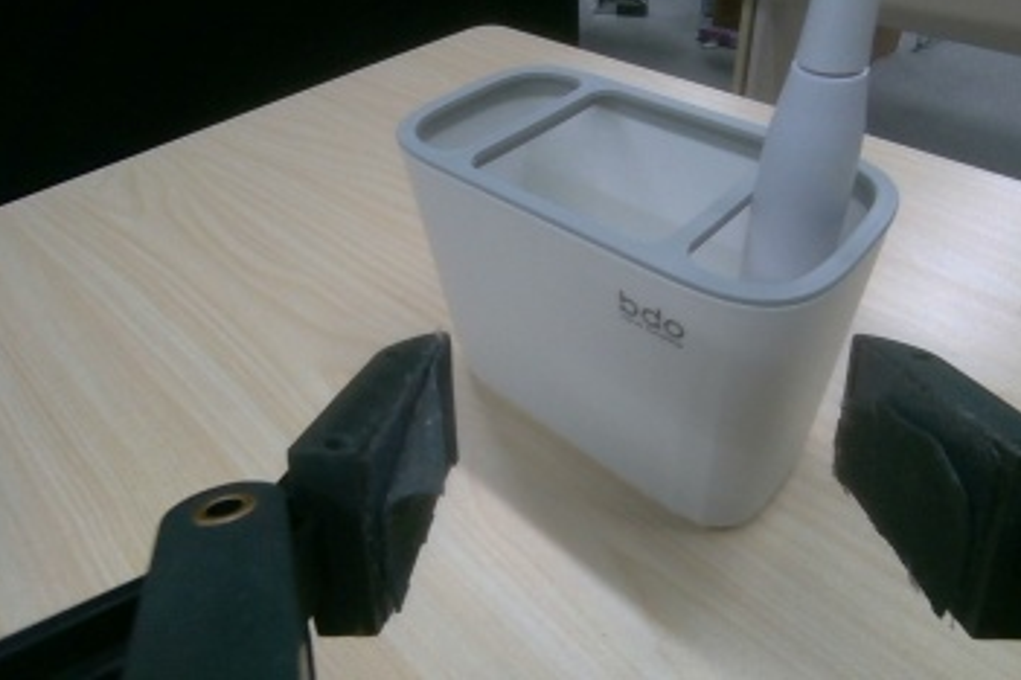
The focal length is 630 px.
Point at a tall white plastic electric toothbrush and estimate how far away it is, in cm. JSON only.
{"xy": [815, 135], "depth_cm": 14.4}
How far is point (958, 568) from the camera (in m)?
0.071
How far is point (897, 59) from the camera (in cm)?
205.8
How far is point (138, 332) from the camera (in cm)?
30.7
